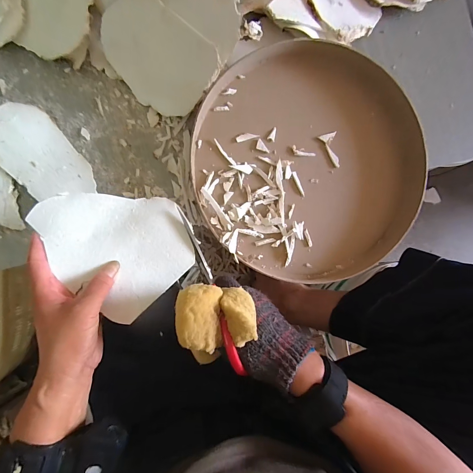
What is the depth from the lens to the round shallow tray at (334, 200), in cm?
38.0
